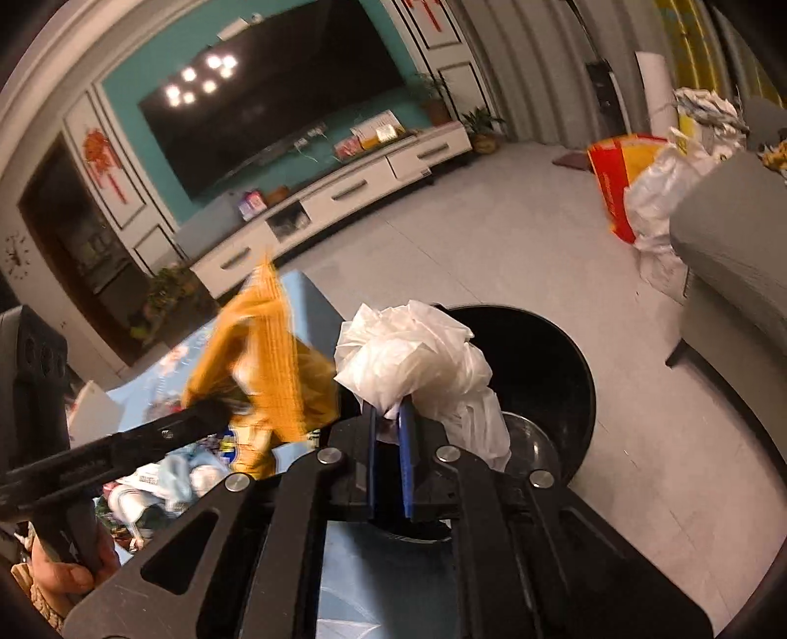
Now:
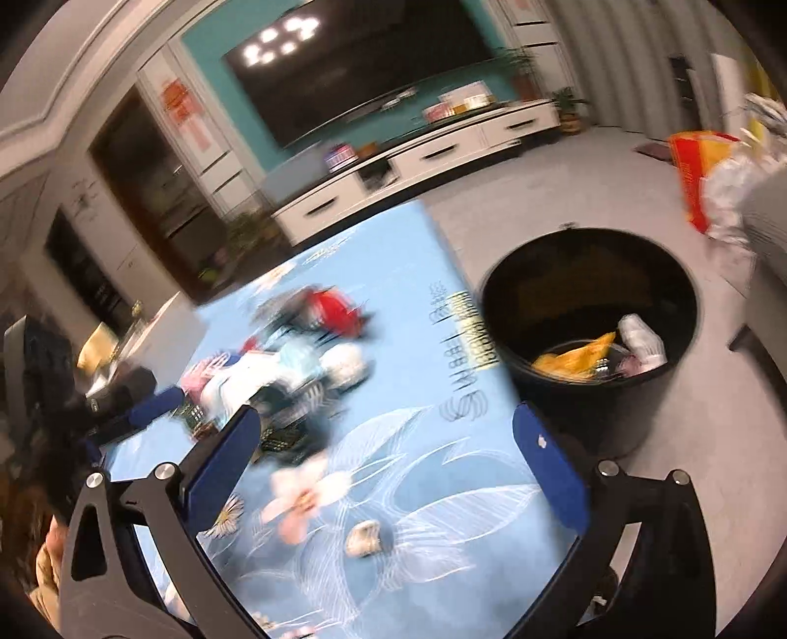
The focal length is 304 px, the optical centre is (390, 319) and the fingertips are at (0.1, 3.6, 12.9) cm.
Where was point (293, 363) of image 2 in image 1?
[166, 485]
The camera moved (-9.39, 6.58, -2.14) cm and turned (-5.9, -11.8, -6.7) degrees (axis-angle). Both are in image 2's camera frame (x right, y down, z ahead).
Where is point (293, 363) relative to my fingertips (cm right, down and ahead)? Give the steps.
Match in image 1: (166, 485)
Lens distortion: too large to triangulate
Depth ≈ 27.4 cm
Right of the camera ≈ -9.1 cm
Down from the camera ≈ 4.1 cm
Offset = (right, down, depth) - fingertips = (-9.1, 4.1, 27.4) - (0.1, 3.6, 12.9) = (-9.2, 0.5, 14.5) cm
Between the fingers? no
